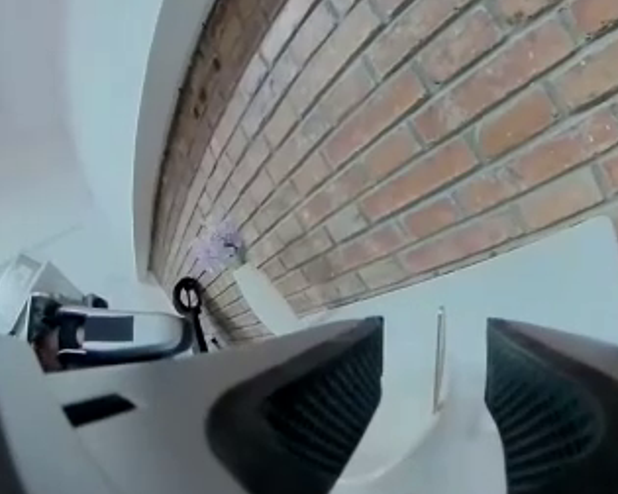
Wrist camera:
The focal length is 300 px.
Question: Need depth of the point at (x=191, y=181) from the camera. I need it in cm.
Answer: Approximately 106.8 cm

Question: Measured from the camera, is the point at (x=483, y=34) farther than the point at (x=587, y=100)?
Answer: Yes

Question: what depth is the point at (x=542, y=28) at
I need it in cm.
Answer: Approximately 19.0 cm

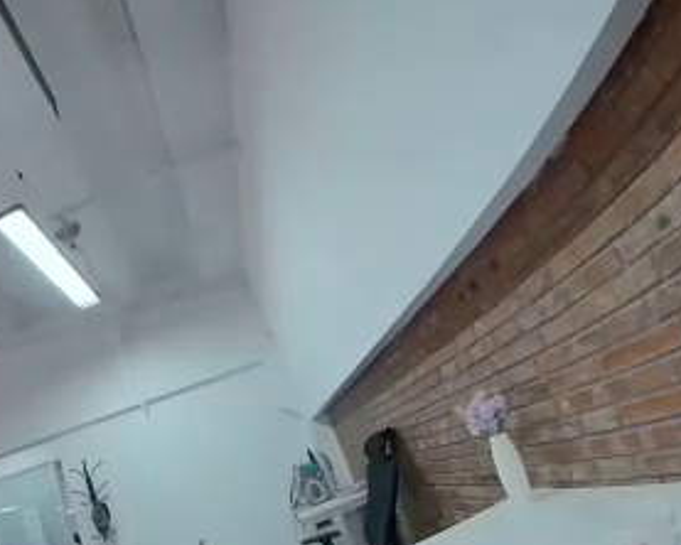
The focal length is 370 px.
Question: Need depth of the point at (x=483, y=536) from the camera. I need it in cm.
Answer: Approximately 87.6 cm

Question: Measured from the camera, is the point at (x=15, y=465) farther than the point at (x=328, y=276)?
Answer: Yes

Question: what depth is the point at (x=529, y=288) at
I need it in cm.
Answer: Approximately 102.0 cm

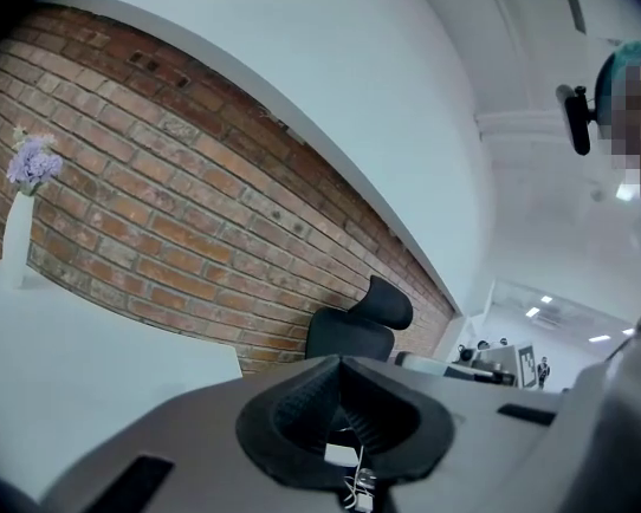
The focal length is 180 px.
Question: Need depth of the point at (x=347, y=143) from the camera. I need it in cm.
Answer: Approximately 47.2 cm

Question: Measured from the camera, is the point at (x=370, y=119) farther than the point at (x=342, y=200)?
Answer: No

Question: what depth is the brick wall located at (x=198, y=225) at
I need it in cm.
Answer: Approximately 44.3 cm

